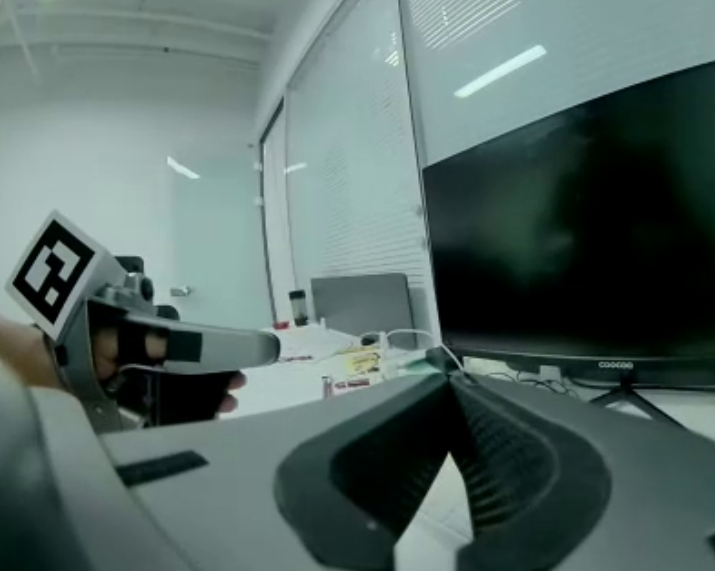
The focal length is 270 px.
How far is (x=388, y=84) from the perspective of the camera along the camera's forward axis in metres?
0.79

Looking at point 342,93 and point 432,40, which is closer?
point 432,40

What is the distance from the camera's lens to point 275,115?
2092mm

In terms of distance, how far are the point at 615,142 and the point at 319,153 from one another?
4.383 ft

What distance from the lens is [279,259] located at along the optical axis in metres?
2.24

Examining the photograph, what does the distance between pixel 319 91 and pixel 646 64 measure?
1.47m

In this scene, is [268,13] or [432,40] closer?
[432,40]

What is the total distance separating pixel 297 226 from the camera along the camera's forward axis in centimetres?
170.5

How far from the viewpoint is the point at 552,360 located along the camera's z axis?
0.33 metres

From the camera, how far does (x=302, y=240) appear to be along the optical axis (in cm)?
164.5

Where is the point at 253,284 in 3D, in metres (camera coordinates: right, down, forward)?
(-0.969, 0.005, 2.668)

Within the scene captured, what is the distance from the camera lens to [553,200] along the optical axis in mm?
286

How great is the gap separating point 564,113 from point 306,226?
142.9 centimetres

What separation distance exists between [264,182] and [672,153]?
2.79 metres

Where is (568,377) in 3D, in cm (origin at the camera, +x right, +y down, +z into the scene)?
(37.6, 19.0, 41.0)

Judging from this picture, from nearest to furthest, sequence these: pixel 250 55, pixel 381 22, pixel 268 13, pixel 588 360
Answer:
pixel 588 360 < pixel 381 22 < pixel 268 13 < pixel 250 55

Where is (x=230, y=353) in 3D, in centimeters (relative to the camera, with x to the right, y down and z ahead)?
(-8.6, 4.6, 19.1)

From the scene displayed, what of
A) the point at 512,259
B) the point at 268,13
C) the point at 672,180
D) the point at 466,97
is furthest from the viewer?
the point at 268,13

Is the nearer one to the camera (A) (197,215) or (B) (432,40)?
(B) (432,40)

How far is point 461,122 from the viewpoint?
1.867 ft

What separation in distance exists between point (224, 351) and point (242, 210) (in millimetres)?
2705

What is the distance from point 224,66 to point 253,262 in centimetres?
204.8

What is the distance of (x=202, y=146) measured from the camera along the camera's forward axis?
2414 mm
